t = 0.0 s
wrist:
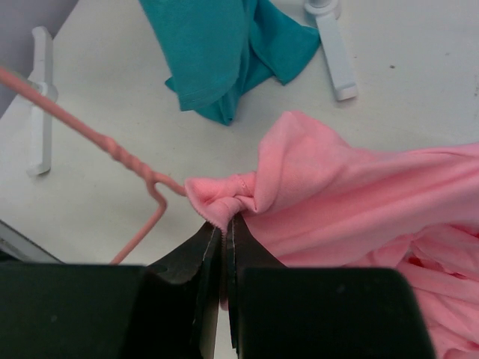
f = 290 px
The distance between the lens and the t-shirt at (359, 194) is 20.5 centimetres.
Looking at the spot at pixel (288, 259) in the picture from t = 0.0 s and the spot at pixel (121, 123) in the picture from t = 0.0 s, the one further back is the spot at pixel (121, 123) in the picture from t = 0.0 s.
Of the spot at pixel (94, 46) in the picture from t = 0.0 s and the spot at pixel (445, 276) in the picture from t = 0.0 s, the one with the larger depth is the spot at pixel (94, 46) in the picture from t = 0.0 s.
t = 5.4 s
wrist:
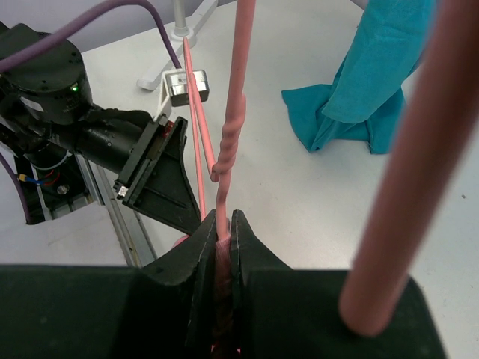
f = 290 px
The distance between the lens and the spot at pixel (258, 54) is 67.3 centimetres.
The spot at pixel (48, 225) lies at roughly 47.3 centimetres from the camera.
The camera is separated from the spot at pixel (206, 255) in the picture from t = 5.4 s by 9.2 centimetres.
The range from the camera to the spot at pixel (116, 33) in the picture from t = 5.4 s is 72.7 centimetres.
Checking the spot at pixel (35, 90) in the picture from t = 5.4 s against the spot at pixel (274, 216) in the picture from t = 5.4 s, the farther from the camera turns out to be the spot at pixel (274, 216) in the picture from t = 5.4 s.
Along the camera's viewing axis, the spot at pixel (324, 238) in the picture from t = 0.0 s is 20.3 centimetres out.
